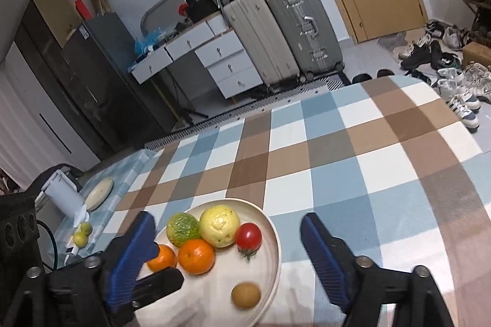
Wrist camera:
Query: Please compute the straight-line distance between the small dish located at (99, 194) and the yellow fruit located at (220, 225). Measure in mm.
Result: 905 mm
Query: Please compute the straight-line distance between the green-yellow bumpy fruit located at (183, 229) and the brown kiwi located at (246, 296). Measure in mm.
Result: 124 mm
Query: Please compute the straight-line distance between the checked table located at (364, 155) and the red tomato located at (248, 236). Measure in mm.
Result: 186 mm
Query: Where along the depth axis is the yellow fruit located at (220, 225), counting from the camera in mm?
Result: 247 mm
